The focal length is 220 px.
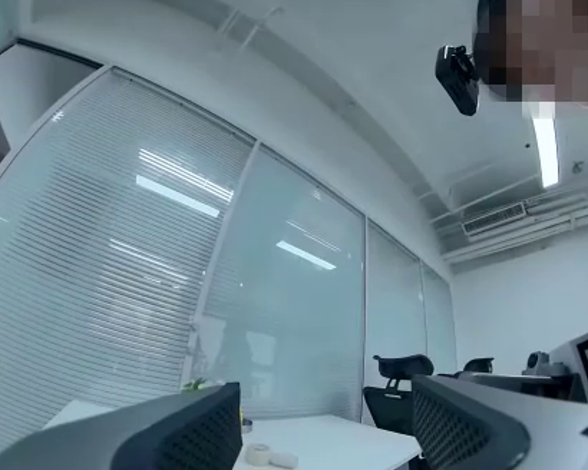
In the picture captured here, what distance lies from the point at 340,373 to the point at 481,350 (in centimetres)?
264.6

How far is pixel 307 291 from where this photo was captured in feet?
4.010

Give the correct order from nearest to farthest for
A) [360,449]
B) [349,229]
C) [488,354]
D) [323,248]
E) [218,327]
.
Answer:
[360,449], [218,327], [323,248], [349,229], [488,354]

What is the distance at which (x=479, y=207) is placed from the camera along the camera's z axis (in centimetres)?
268.6

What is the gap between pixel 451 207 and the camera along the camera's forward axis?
278.5 centimetres

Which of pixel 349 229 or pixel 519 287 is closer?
pixel 349 229

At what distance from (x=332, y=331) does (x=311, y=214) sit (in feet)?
2.611

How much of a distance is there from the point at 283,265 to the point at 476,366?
1612 mm

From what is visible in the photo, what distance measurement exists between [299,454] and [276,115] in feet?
6.622

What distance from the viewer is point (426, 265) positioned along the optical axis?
244.3 cm

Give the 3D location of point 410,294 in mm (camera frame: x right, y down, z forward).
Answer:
(1194, 591, 1949)

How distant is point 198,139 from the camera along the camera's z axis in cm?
120.7

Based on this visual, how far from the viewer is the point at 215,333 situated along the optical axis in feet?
2.794

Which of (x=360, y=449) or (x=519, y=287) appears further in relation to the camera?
(x=519, y=287)

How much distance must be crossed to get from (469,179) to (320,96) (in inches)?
88.09

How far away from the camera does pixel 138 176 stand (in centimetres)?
92.5

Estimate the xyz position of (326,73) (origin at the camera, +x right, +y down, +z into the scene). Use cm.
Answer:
(26.1, -155.3, 185.9)

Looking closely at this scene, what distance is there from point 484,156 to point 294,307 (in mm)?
2921

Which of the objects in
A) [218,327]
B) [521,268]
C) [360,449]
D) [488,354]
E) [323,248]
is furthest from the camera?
[521,268]

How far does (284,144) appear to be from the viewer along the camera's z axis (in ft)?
5.214

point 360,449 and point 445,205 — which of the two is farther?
point 445,205

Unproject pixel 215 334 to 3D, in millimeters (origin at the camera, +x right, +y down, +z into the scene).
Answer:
(-345, 415, 849)

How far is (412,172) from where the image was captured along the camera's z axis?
2.715 metres
